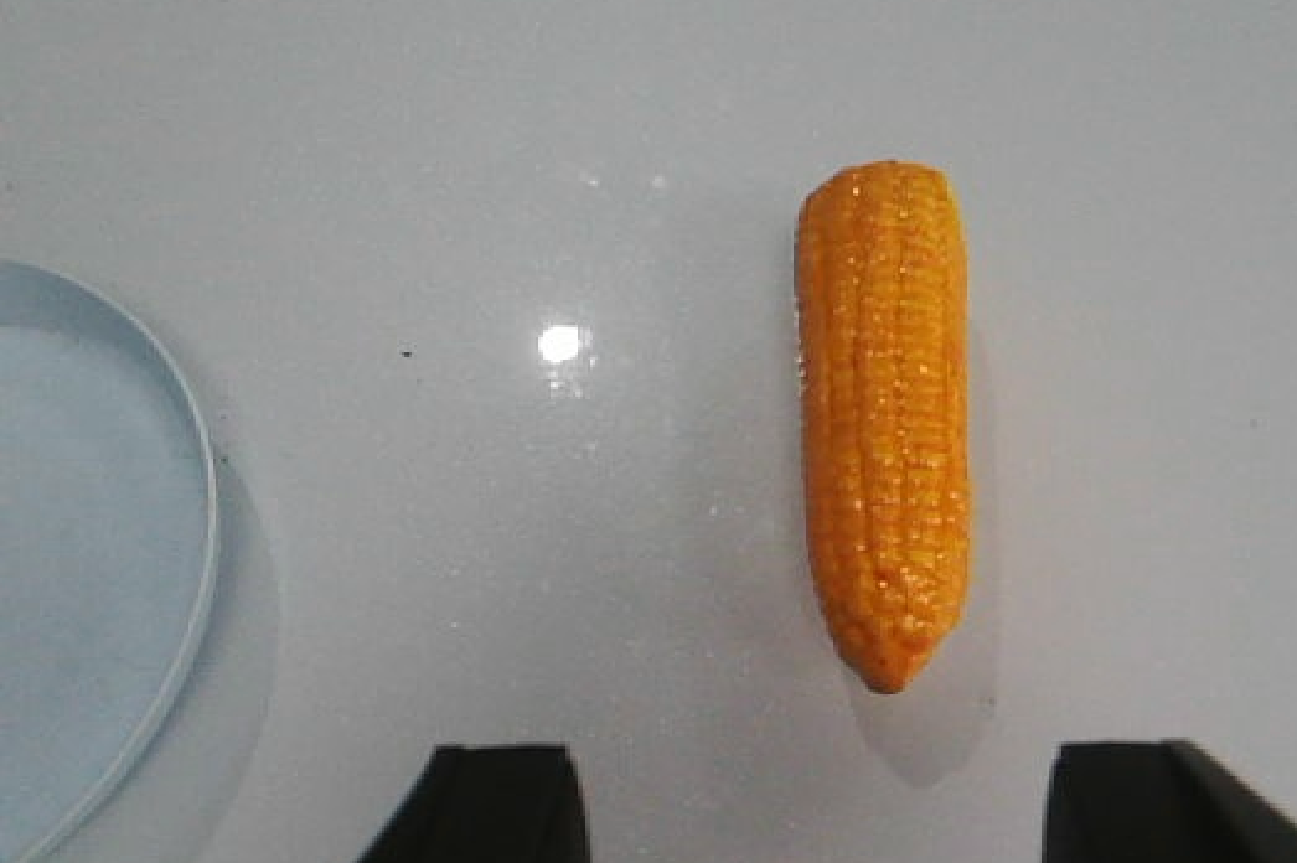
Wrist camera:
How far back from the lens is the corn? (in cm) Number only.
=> 28
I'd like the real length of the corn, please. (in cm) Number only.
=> 13
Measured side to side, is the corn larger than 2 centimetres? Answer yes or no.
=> Yes.
